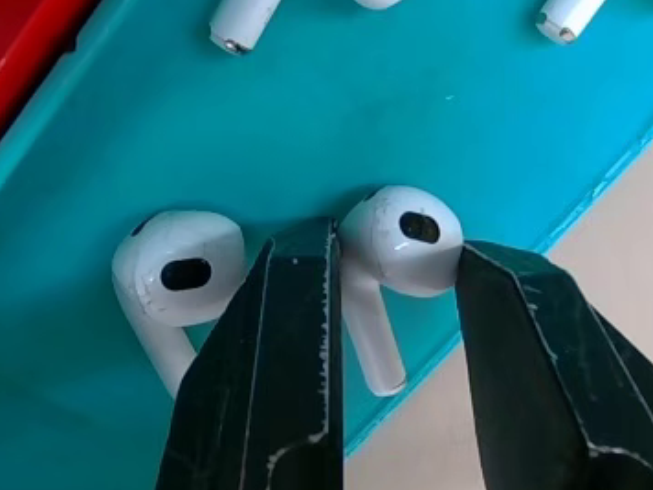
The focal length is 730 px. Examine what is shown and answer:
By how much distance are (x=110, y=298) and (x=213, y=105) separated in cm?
3.1

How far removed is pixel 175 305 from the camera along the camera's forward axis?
95 millimetres

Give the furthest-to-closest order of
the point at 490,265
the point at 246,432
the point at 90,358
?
the point at 90,358
the point at 490,265
the point at 246,432

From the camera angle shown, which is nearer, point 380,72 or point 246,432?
point 246,432

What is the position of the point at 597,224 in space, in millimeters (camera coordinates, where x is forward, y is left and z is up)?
(112, -42, 3)

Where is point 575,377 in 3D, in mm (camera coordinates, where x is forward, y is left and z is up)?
(66, -23, -12)

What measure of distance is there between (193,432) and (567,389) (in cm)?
3.3

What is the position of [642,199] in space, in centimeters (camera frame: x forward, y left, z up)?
(11.2, -4.9, 0.7)

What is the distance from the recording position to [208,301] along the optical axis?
0.095m

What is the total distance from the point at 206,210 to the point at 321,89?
0.023m

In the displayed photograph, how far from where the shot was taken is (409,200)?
100 millimetres

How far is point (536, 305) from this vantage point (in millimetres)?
74

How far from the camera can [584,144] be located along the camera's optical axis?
0.107m

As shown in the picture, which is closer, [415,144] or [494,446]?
[494,446]

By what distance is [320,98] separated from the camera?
9.5 centimetres

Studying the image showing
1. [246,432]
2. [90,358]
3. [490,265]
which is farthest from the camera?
[90,358]

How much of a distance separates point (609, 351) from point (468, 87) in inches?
1.74

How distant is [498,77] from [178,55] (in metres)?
0.043

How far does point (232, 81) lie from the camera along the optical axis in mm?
91

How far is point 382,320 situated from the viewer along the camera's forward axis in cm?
10.4

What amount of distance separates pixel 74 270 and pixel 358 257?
3.8cm

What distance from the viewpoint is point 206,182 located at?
9.8 cm

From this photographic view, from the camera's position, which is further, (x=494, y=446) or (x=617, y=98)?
(x=617, y=98)
